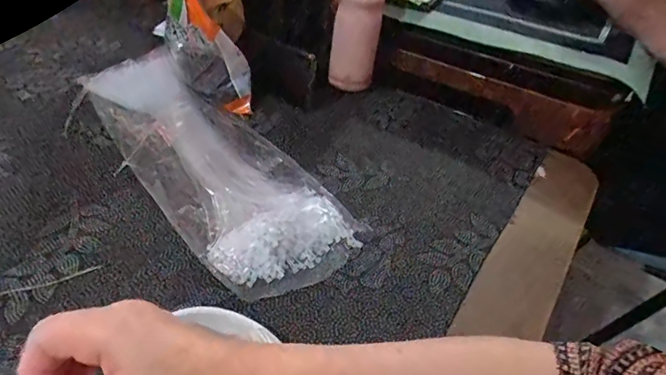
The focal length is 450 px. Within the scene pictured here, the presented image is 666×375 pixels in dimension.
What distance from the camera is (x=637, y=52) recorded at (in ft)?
2.10

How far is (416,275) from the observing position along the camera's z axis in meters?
0.41

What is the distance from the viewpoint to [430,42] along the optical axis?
63.9cm

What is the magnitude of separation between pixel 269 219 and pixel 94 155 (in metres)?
0.24

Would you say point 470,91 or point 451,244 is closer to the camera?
point 451,244

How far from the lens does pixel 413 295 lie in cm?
39.5

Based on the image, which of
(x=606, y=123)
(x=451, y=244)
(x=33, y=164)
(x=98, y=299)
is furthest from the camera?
(x=606, y=123)

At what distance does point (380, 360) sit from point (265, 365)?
0.07 metres

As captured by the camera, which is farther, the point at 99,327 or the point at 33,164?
the point at 33,164

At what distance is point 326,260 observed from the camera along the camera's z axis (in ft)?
1.36

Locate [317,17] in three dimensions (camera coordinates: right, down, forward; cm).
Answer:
(-2.1, -23.2, 61.6)

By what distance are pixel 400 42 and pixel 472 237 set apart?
1.137ft

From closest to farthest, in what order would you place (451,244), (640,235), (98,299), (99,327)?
(99,327) → (98,299) → (451,244) → (640,235)

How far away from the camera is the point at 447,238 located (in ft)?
1.47

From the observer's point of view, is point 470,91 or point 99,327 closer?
point 99,327

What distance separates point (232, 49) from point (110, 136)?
182mm

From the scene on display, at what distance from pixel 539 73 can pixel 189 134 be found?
0.44m

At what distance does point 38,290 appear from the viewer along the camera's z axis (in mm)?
375

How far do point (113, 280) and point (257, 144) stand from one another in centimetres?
21.6

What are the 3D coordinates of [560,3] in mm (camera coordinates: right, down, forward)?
(356, -288, 707)

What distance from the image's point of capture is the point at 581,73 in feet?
1.75

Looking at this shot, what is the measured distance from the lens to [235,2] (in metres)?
0.57

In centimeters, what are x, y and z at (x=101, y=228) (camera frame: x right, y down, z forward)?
(-22.1, 3.9, 43.1)
